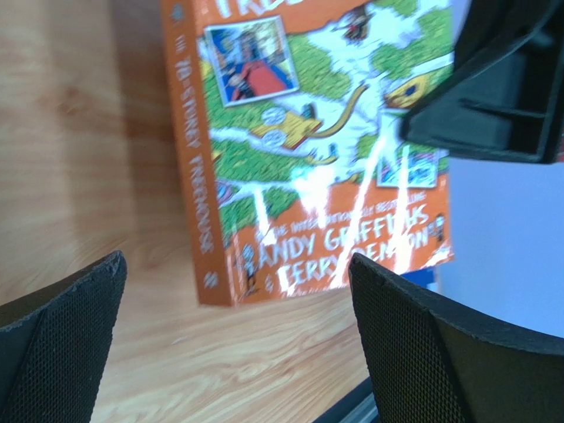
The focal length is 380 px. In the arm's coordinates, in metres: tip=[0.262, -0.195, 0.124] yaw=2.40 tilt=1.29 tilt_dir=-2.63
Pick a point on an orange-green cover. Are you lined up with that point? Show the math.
Orange-green cover: pixel (299, 74)
Going straight down, the gripper lands at: (93, 281)
Error right in the image ≈ 0.018 m
Error up in the image ≈ 0.086 m
Image right, in the arm's axes = (cos(yaw), sin(yaw)) = (cos(2.40), sin(2.40)) = (-0.737, 0.675)
Image up, in the arm's axes = (-sin(yaw), cos(yaw)) = (-0.675, -0.737)
Move = error right * image right + error up * image up = 0.018 * (-0.737, 0.675) + 0.086 * (-0.675, -0.737) = (-0.071, -0.051) m
Target = tip + move = (0.262, -0.195) + (-0.071, -0.051) = (0.191, -0.246) m
Distance to move = sqrt((-0.071)^2 + (-0.051)^2) = 0.087 m
Lined up (within 0.02 m)? 0.087 >= 0.02, so no
